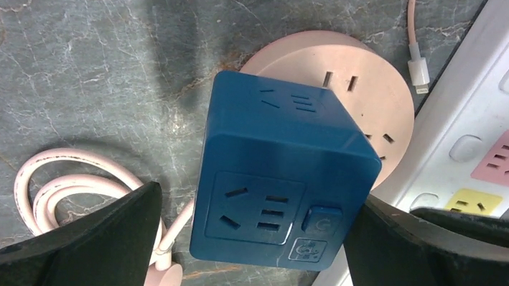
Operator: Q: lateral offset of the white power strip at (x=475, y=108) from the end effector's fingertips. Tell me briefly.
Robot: Probably 11.8cm right.
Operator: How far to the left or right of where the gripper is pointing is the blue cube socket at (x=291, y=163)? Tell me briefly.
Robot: Just about 1.4cm right.
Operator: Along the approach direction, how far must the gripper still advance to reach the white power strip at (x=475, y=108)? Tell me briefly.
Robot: Looks like 3.6cm.
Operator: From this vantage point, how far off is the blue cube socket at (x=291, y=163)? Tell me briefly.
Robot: Around 9.6cm.
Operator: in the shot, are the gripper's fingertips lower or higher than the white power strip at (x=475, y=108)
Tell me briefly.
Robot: The gripper's fingertips are lower in the shot.
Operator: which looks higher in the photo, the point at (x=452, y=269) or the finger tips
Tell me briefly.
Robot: The finger tips are higher in the photo.
